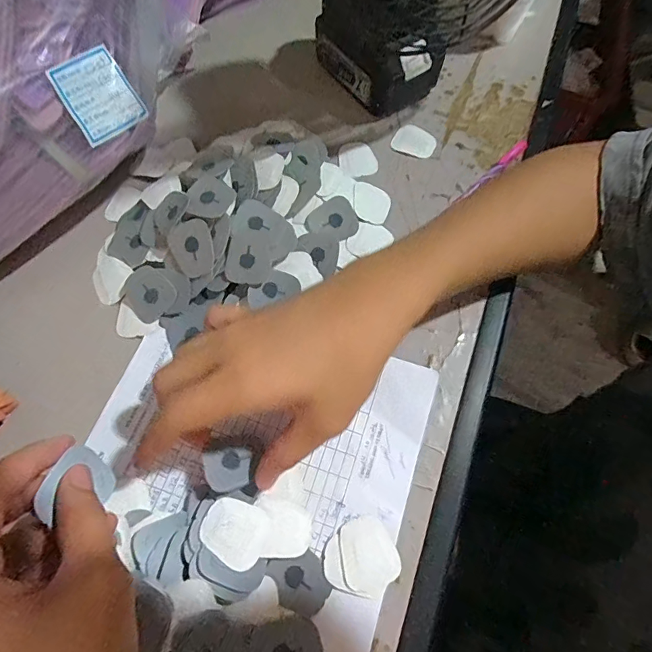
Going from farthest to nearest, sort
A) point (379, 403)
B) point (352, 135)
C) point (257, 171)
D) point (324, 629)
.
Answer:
point (352, 135) → point (257, 171) → point (379, 403) → point (324, 629)

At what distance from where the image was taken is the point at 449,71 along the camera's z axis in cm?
43.5

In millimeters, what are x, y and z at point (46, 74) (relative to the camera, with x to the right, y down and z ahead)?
(-174, -157, 270)

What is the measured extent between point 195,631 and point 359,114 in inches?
16.37

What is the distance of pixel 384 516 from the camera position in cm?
27.1

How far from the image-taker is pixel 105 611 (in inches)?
6.56

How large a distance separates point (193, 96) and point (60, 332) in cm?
26.4

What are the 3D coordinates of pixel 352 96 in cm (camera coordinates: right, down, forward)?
(2.5, -22.1, 41.8)

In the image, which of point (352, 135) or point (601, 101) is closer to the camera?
point (352, 135)

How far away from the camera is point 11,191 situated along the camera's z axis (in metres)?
0.289

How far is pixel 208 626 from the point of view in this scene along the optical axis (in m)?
0.239

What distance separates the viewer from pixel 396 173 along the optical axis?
38.9 cm

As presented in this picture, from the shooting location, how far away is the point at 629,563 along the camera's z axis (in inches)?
11.84

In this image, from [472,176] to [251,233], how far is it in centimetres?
20.6

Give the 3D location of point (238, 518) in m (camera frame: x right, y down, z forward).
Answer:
(-0.052, 0.113, 0.260)

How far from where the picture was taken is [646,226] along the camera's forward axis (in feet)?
0.950

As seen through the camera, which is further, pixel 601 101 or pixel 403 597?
pixel 601 101

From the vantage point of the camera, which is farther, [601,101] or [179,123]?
[601,101]

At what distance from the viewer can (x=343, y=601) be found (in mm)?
253

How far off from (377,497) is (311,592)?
0.215 feet

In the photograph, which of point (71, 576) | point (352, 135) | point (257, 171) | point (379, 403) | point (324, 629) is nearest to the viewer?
point (71, 576)

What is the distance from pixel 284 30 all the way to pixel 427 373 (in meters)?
0.408

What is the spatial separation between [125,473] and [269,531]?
99 mm
